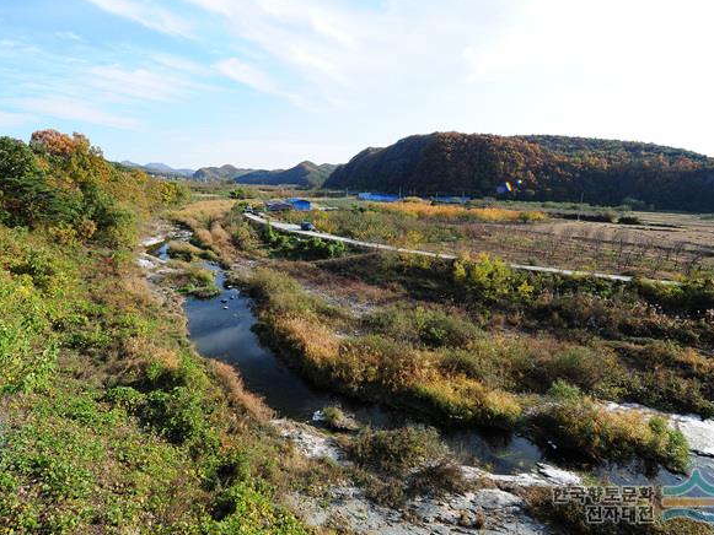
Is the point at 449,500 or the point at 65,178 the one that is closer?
the point at 449,500

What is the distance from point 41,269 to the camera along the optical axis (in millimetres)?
17507

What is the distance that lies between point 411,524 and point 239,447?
4640 millimetres

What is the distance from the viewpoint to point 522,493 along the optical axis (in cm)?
1017

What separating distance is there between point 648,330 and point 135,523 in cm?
2275

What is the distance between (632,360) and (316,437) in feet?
48.5

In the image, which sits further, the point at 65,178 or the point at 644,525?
the point at 65,178

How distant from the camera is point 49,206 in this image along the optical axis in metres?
23.9

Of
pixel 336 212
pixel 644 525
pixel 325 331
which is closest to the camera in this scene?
pixel 644 525

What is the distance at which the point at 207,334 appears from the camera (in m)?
20.0

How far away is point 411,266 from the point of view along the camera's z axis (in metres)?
29.0

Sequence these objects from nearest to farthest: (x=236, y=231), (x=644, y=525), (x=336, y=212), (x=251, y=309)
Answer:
(x=644, y=525), (x=251, y=309), (x=236, y=231), (x=336, y=212)

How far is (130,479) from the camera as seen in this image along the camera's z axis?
25.7ft

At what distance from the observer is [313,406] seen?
14.5 metres

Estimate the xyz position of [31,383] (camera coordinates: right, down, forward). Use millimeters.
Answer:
(-7624, 2721, 9415)

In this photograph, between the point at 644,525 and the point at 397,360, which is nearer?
the point at 644,525

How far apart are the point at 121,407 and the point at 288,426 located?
479cm

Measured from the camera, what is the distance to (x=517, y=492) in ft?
33.6

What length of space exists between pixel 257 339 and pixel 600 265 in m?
24.1

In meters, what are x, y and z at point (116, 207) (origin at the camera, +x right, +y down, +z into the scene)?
(-18.03, -4.47, 29.85)

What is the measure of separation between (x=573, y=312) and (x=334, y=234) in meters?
25.3

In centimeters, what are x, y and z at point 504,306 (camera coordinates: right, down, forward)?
(888, 233, 2338)

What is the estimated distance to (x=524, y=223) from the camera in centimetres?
4928
